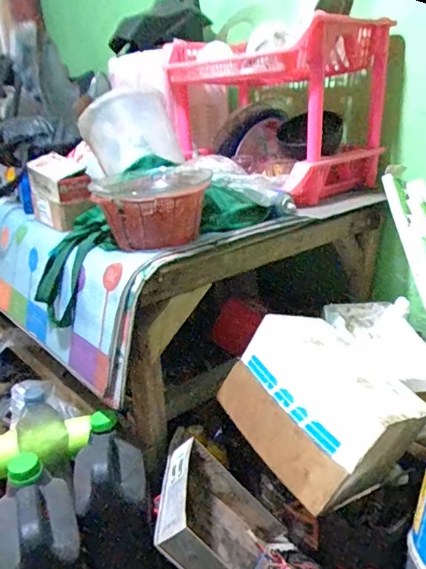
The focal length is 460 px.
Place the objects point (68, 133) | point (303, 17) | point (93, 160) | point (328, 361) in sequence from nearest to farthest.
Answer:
point (328, 361)
point (303, 17)
point (93, 160)
point (68, 133)

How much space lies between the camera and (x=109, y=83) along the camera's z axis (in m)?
1.244

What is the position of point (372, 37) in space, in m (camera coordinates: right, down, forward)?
(0.336, -0.520, 0.976)

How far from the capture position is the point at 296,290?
1.028 meters

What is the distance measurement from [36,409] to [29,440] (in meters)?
0.056

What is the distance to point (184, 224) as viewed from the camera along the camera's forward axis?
0.757 metres

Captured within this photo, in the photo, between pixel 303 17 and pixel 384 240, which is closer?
pixel 303 17

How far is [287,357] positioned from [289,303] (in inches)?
11.14

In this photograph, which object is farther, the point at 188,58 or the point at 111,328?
the point at 188,58

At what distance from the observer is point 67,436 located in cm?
83.0

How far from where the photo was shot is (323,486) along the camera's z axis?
2.238 feet

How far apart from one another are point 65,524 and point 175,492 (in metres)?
0.167

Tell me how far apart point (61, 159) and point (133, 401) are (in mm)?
540

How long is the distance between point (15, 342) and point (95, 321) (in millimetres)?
633

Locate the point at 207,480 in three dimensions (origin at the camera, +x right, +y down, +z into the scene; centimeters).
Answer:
(-1.0, 36.6, 85.2)

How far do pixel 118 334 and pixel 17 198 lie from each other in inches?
23.11

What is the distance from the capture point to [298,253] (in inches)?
37.74

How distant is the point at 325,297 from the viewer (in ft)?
3.615

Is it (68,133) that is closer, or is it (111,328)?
(111,328)

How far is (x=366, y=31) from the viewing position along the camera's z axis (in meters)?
0.966

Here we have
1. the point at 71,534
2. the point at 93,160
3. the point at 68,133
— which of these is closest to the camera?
the point at 71,534

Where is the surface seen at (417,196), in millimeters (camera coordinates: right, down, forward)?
(441, -190, 996)

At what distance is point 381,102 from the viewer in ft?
3.392
